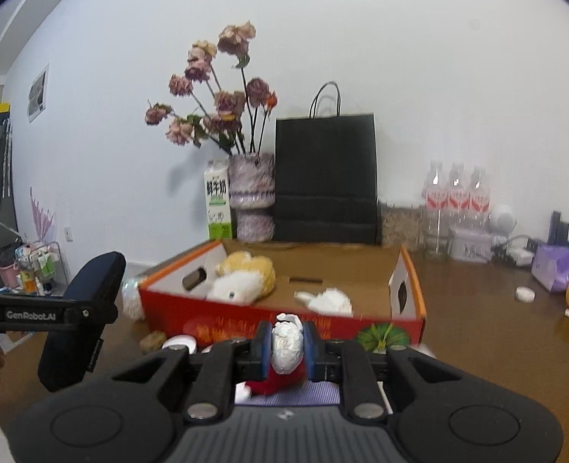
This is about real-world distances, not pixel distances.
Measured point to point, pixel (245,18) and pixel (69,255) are 160.0cm apart.
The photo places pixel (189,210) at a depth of 97.9cm.
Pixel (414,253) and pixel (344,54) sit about 57.4cm from each other.
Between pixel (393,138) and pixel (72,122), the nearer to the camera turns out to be pixel (393,138).
